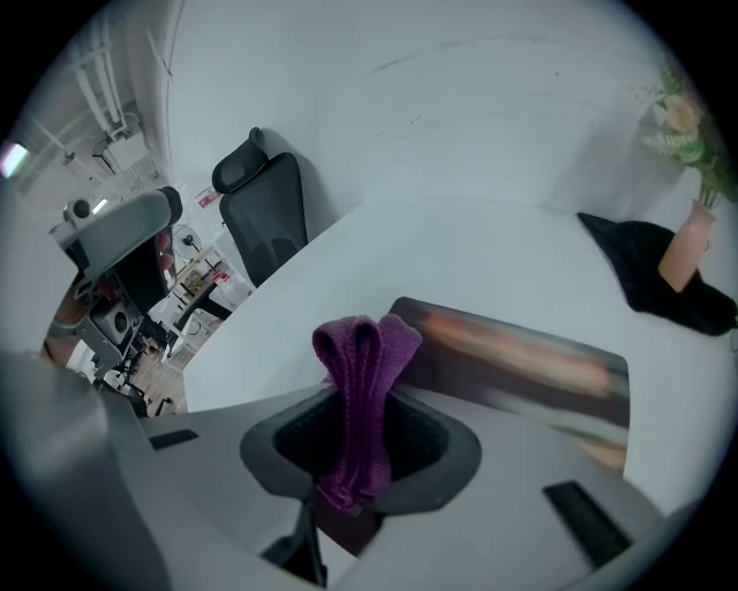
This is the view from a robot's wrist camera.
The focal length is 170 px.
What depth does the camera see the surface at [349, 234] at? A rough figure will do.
35 centimetres
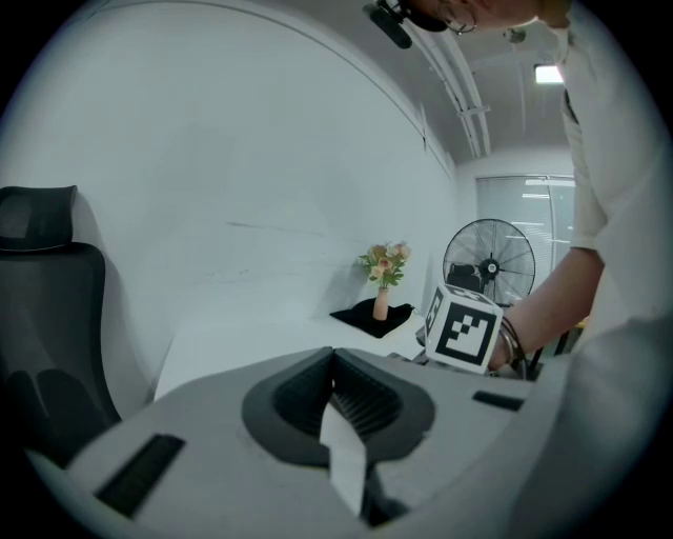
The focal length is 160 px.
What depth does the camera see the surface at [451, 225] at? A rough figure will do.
178 centimetres
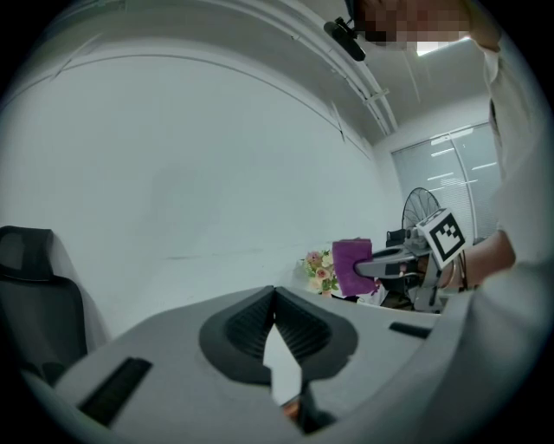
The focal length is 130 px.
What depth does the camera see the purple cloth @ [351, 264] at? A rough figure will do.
21 centimetres
